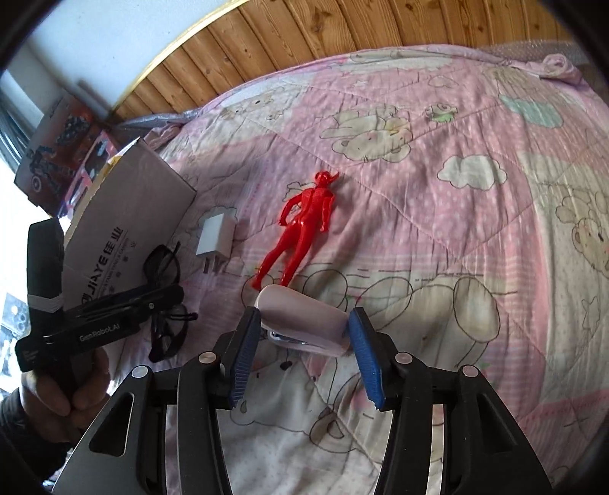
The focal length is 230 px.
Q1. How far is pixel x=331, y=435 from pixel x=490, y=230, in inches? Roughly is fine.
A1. approx 7 in

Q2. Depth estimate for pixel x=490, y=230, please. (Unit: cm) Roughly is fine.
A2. Approximately 13 cm.

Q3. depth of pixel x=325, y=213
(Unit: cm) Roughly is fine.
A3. That's 17 cm.

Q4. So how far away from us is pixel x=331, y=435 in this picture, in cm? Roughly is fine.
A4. Around 11 cm.

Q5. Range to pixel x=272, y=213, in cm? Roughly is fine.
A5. Approximately 22 cm.

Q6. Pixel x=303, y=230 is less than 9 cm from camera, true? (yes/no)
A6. no

